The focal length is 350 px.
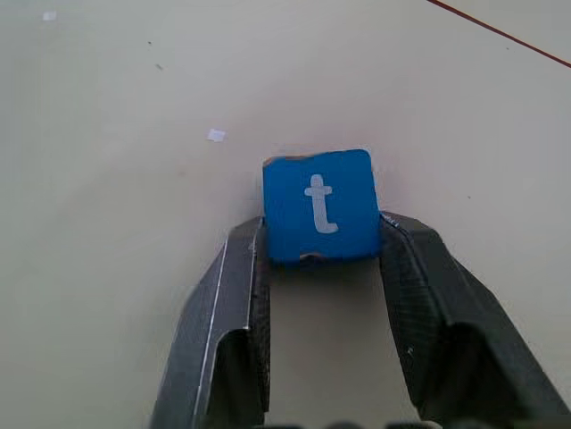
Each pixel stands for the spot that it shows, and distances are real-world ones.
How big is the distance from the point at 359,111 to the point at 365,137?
0.01m

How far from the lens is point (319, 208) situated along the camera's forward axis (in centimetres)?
9.5

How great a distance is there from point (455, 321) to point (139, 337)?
0.253ft

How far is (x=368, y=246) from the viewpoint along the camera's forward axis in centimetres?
9.1

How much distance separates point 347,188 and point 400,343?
0.136 ft

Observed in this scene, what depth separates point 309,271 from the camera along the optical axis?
3.93 inches

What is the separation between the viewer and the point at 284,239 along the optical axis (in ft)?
0.31

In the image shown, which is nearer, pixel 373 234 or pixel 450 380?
pixel 450 380

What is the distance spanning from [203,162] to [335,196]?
4.6 cm

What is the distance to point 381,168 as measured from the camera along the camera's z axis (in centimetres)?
11.3

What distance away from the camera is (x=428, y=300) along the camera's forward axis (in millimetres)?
62

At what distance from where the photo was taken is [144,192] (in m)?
0.11

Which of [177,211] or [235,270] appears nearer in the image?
[235,270]

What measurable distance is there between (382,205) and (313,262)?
0.105 feet

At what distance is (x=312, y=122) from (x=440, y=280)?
7.3 centimetres

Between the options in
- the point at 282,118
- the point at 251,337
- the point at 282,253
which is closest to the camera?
the point at 251,337

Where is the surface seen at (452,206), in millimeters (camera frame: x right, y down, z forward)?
(52, -2, 106)

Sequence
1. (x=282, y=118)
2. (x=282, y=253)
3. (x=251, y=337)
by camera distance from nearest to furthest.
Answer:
1. (x=251, y=337)
2. (x=282, y=253)
3. (x=282, y=118)

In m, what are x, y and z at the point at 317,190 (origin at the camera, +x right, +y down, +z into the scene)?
(0.010, -0.006, 0.097)

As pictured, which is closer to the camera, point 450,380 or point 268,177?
point 450,380

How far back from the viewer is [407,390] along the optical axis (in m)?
0.07

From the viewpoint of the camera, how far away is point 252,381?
2.57 inches

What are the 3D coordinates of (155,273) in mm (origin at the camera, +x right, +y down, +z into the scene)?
(-36, 17, 101)
